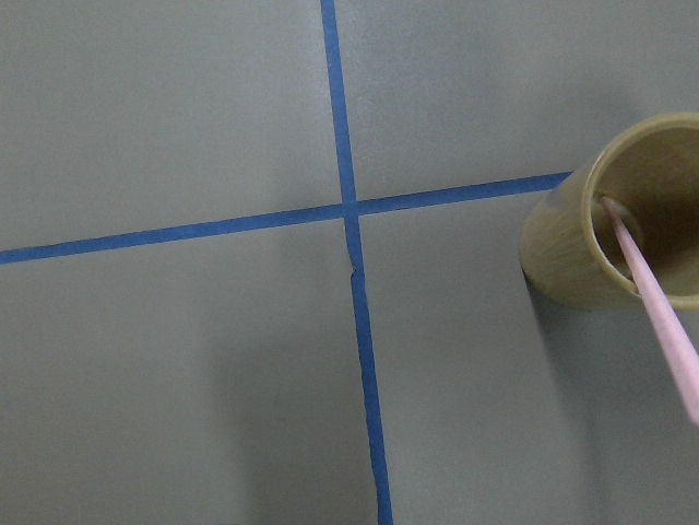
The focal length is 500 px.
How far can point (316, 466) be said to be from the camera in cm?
34.1

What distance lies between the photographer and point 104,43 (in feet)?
1.255

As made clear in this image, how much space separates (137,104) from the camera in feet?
1.233

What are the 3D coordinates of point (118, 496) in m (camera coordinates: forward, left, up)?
(0.357, 0.165, -0.166)

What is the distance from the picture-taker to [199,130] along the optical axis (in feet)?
1.209

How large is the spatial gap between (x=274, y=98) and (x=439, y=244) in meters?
0.157

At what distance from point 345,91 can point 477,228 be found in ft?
0.438

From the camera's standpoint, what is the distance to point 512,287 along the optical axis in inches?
13.16

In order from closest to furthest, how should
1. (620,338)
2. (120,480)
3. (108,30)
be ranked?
1. (620,338)
2. (120,480)
3. (108,30)

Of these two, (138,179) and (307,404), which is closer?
(307,404)

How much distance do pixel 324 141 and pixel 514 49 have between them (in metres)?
0.144

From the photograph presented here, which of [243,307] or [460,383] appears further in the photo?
[243,307]

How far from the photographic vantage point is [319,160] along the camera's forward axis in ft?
1.169

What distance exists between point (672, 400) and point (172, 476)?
33.5 centimetres

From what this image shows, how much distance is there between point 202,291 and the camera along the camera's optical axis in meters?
0.360

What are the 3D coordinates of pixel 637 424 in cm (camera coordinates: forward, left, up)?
(31.9, -18.1, -10.4)

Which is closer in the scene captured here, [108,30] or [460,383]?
[460,383]

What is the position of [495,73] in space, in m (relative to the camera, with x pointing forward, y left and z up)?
(0.346, -0.099, 0.128)

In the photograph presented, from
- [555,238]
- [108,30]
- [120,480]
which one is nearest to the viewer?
[555,238]

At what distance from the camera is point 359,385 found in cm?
34.2

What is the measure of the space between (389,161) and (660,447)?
25.3cm

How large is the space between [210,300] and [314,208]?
3.87 inches

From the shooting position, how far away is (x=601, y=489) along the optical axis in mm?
319
